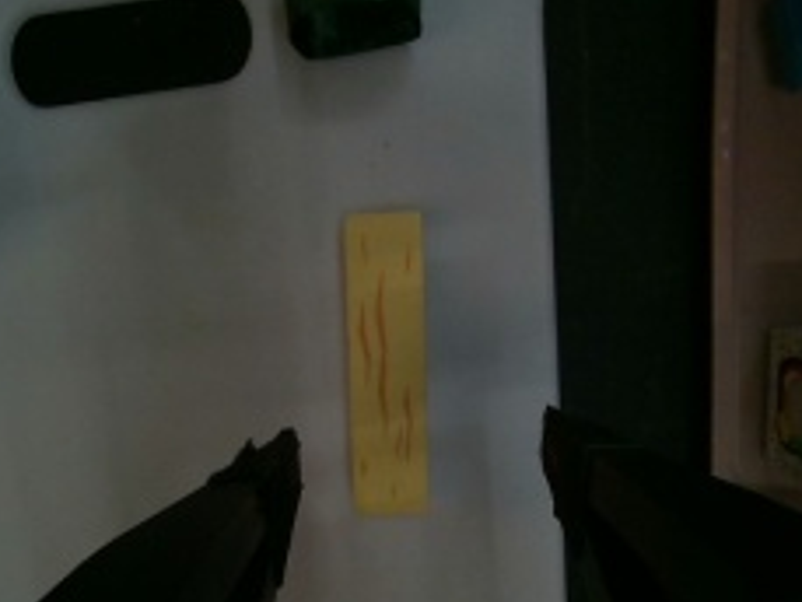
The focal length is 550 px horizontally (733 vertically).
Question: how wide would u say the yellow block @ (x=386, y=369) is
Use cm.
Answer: Close to 2.8 centimeters.

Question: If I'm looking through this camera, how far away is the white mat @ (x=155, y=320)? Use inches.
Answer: Looks like 7.9 inches.

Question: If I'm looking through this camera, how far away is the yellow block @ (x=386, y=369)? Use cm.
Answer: Depth: 20.0 centimeters.

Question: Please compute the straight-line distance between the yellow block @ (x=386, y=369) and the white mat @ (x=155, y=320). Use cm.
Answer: Roughly 8.6 centimeters.

